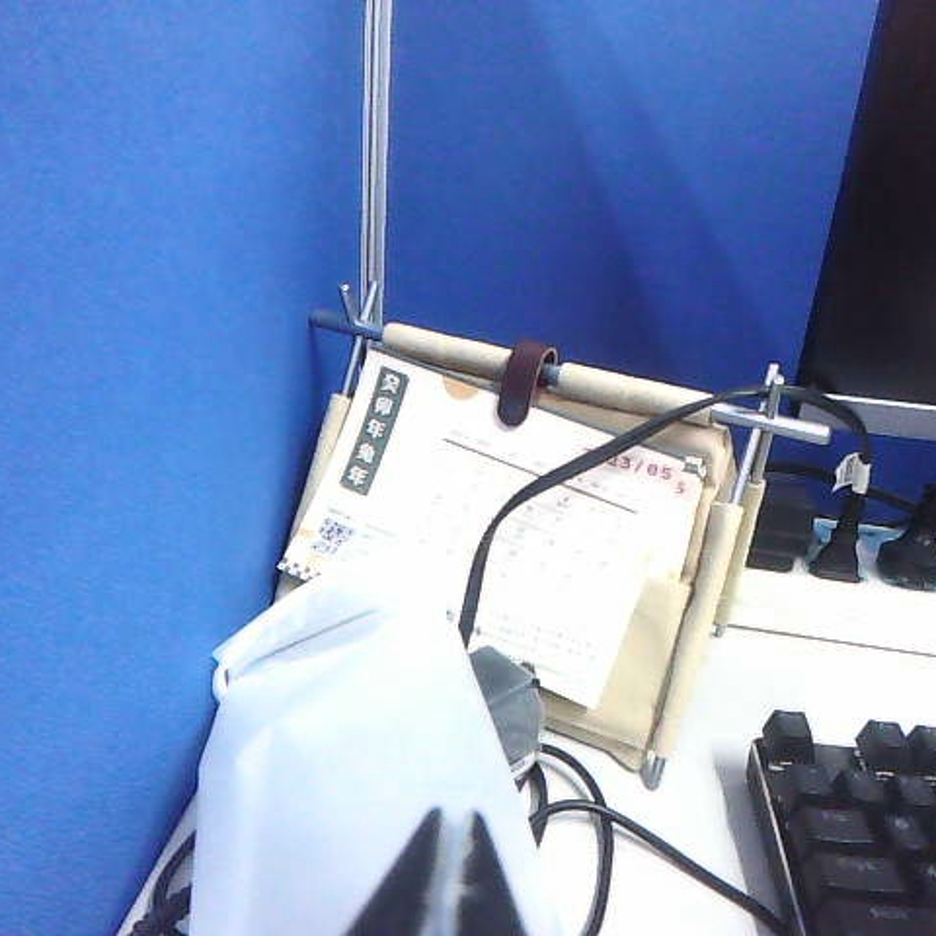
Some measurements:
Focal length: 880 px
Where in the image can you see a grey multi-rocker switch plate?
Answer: This photo doesn't show any grey multi-rocker switch plate.
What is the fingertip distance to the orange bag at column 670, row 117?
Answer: This photo doesn't show any orange bag.
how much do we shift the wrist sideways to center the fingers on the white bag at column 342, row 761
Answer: 54 millimeters to the left
